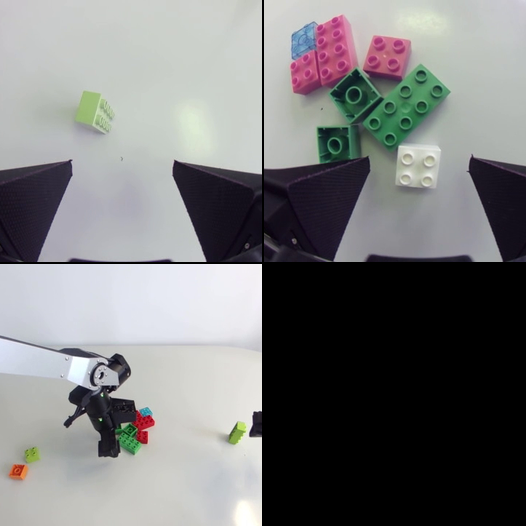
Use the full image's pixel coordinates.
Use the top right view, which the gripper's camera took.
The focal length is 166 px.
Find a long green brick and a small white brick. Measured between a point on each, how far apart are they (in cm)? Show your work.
Long green brick: at (407, 107), depth ~ 11.7 cm
Small white brick: at (419, 166), depth ~ 11.8 cm
Difference in the image plane ~ 4.4 cm
Depth difference = 11.8 - 11.7 = 0.1 cm
Total distance = sqrt(difference in the image plane**2 + depth difference**2) = sqrt(4.4**2 + 0.1**2) = 4.4 cm
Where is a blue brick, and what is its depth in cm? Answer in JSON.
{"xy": [304, 40], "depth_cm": 11.9}
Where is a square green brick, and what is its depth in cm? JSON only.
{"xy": [354, 95], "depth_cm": 12.1}
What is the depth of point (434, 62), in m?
0.14
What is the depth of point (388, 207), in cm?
13.7
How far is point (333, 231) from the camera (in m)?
0.06
